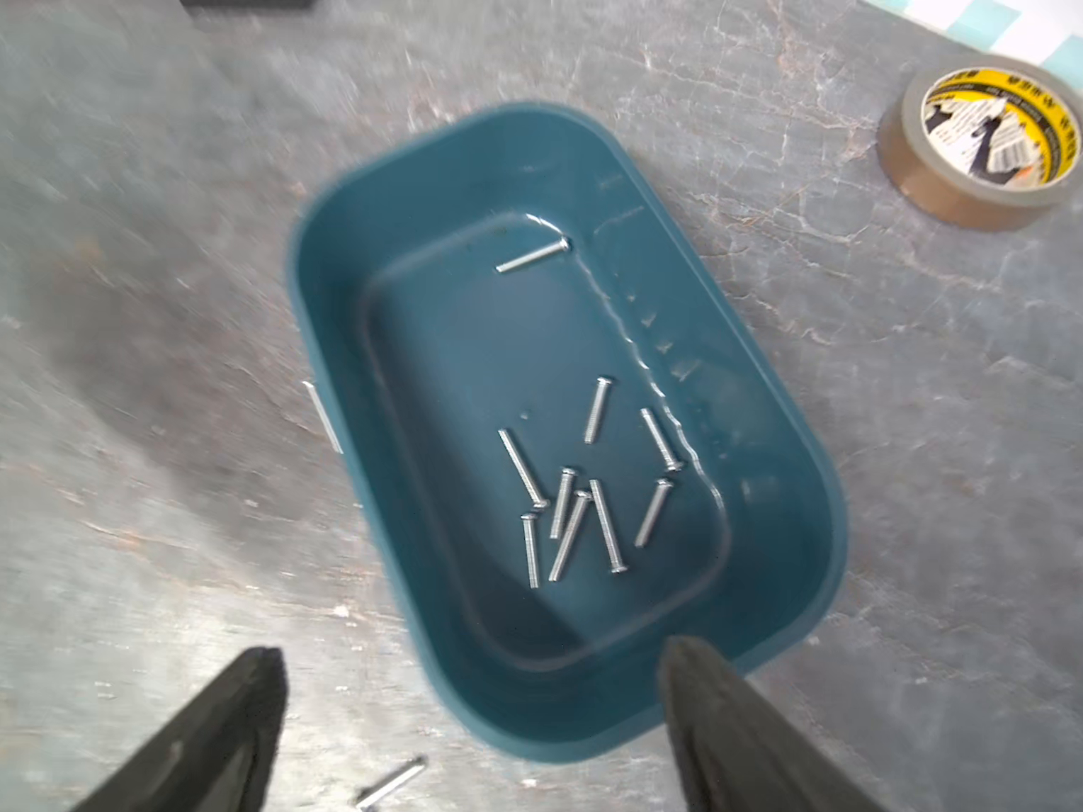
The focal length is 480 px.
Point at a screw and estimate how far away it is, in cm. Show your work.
Pixel: (664, 485)
Opposite edges: (636, 547), (667, 479)
Apparent size = sqrt((667 - 636)^2 + (547 - 479)^2) = 75 px
Real size ≈ 3.5 cm
Depth = focal length * real size / apparent size = 480 * 3.5 / 75 = 22.4 cm
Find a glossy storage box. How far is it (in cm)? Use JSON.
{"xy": [452, 349], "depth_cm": 26.9}
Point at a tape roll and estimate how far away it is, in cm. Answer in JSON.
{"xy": [990, 134], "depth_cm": 27.3}
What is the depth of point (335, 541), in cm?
24.6
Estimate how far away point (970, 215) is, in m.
0.272
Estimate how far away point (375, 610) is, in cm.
23.6
